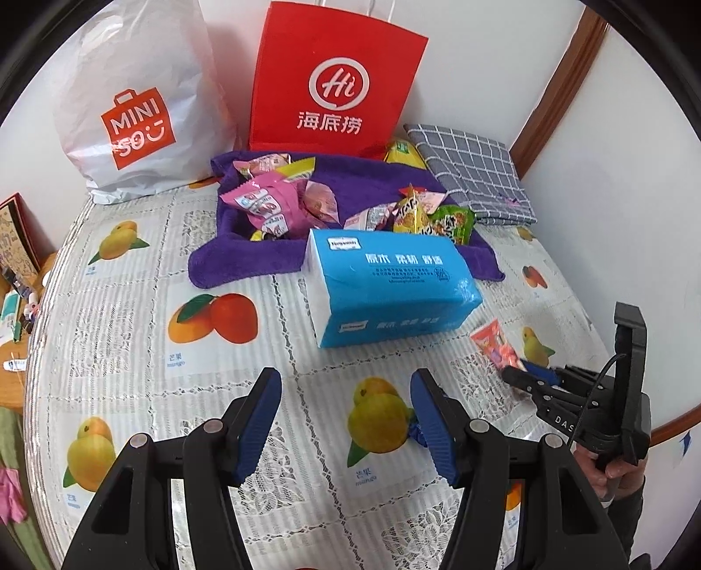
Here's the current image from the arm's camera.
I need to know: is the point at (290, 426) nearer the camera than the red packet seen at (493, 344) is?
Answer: Yep
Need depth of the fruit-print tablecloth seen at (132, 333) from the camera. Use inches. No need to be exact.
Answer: About 7 in
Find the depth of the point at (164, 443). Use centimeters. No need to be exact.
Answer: About 6 cm
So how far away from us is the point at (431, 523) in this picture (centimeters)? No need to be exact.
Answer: About 15 cm
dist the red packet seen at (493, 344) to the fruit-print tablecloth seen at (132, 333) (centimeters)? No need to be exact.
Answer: About 35 cm
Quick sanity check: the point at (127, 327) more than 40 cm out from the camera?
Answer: Nope
